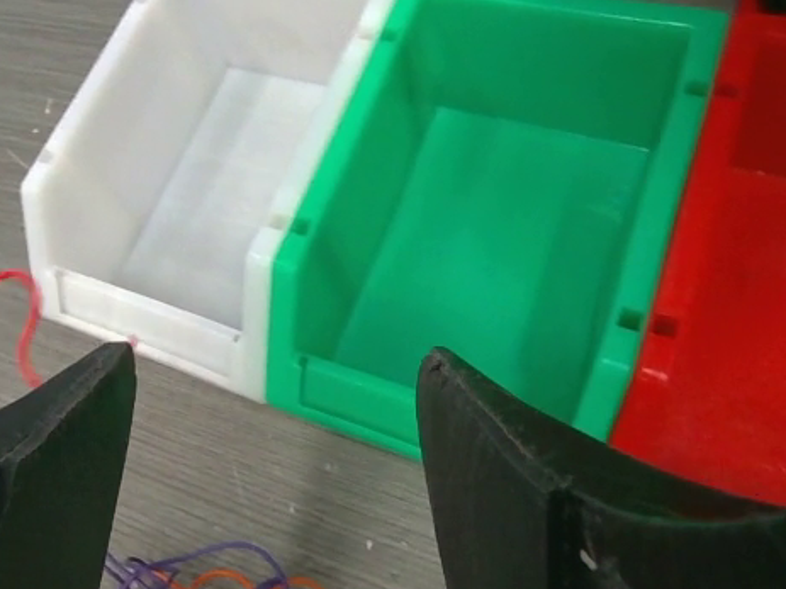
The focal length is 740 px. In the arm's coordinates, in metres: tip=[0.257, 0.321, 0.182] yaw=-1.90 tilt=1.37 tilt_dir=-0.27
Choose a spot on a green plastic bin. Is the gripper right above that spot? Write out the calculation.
Green plastic bin: at (476, 240)
Where the gripper would land: (391, 507)
Offset right in the picture ≈ 0.046 m
Offset up in the picture ≈ 0.112 m
Picture right, in the arm's axes = (cos(yaw), sin(yaw)) = (cos(-1.90), sin(-1.90)) = (-0.323, -0.946)
Picture up, in the arm's axes = (-sin(yaw), cos(yaw)) = (0.946, -0.323)
Move = offset right * picture right + offset up * picture up = 0.046 * (-0.323, -0.946) + 0.112 * (0.946, -0.323) = (0.091, -0.080) m
Goal = tip + move = (0.257, 0.321) + (0.091, -0.080) = (0.348, 0.241) m
Length of the move = sqrt(0.091^2 + (-0.080)^2) = 0.121 m
Lined up (within 0.02 m)? 0.121 >= 0.02, so no
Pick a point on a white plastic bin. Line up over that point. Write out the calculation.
White plastic bin: at (175, 163)
Where the gripper would land: (391, 507)
Offset right in the picture ≈ -0.098 m
Offset up in the picture ≈ 0.177 m
Picture right, in the arm's axes = (cos(yaw), sin(yaw)) = (cos(-1.90), sin(-1.90)) = (-0.323, -0.946)
Picture up, in the arm's axes = (-sin(yaw), cos(yaw)) = (0.946, -0.323)
Move = offset right * picture right + offset up * picture up = -0.098 * (-0.323, -0.946) + 0.177 * (0.946, -0.323) = (0.199, 0.036) m
Goal = tip + move = (0.257, 0.321) + (0.199, 0.036) = (0.456, 0.357) m
Length of the move = sqrt(0.199^2 + 0.036^2) = 0.202 m
Lined up already (within 0.02 m)? 0.202 >= 0.02, so no
